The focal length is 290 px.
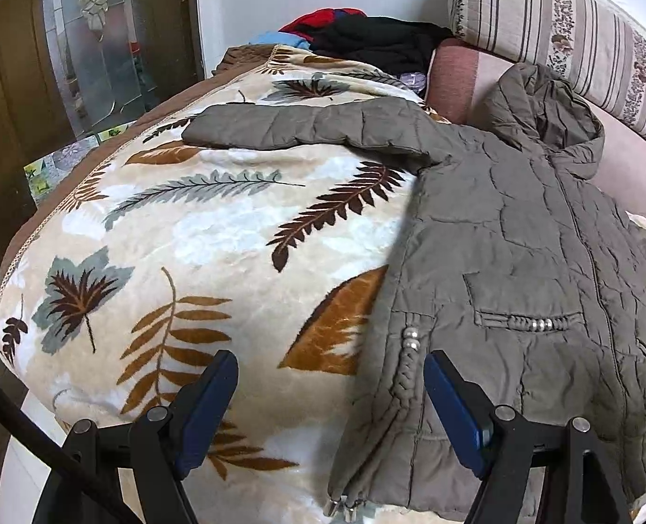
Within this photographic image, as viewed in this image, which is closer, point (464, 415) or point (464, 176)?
point (464, 415)

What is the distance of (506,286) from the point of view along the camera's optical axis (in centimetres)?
21.7

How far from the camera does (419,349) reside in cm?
17.3

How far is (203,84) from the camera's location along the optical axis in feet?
1.864

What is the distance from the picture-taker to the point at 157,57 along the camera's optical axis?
0.711m

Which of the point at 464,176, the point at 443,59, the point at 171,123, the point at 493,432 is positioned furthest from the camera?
the point at 443,59

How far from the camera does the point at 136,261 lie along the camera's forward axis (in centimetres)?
24.7

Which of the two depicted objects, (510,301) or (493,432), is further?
(510,301)

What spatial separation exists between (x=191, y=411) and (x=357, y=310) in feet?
0.568

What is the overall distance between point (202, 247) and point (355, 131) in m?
0.235

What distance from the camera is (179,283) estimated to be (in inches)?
9.19

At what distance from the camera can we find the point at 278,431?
166 mm

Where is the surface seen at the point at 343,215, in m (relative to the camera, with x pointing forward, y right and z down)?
(0.303, 0.021, -0.050)

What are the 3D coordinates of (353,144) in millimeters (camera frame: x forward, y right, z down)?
(341, 38, -148)

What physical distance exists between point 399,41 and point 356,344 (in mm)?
751

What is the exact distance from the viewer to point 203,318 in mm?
213

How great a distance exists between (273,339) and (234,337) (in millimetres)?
30

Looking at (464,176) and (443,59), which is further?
(443,59)

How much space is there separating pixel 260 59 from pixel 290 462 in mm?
853

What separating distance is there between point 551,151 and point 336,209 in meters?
0.498

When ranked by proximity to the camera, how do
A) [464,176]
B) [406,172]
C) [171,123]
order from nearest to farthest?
[464,176]
[406,172]
[171,123]

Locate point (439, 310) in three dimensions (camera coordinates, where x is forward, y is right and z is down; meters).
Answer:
(0.197, 0.085, 0.035)

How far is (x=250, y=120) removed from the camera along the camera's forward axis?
0.412m
